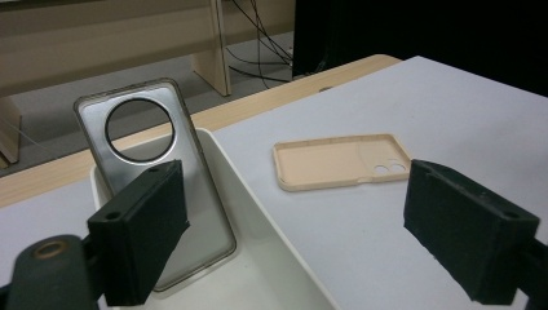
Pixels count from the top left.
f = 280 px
how far the grey case located at <200, 199> from the bin wall located at <259, 238>
Tell me briefly. -> Straight line: 2.8 in.
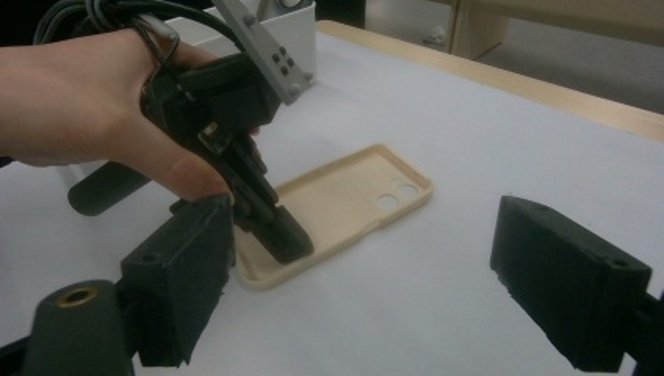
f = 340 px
how far the cream phone case located at <337, 209> from the white table cover located at <484, 140>
Tell me briefly. -> Straight line: 6.7 in.
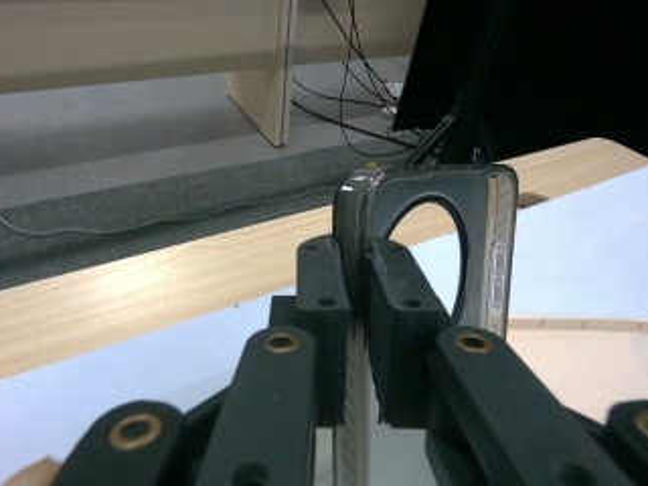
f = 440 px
how far pixel <126, 197> from the grey case located at <489, 244>
Tell me briefly. -> Straight line: 60.0 in.
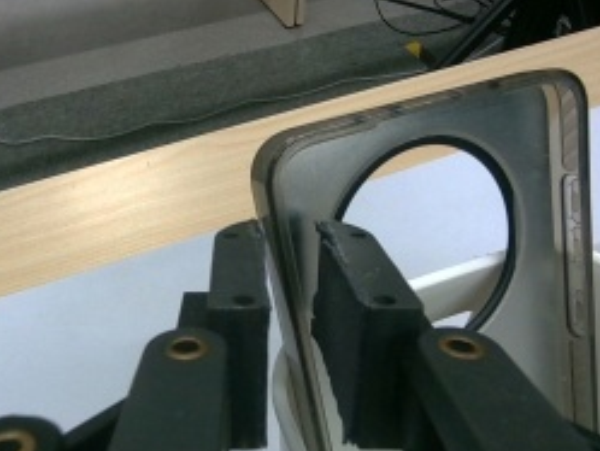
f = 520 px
how far pixel <18, 1> from pixel <25, 170>
Tell me briefly. -> Straight line: 36.7 in.
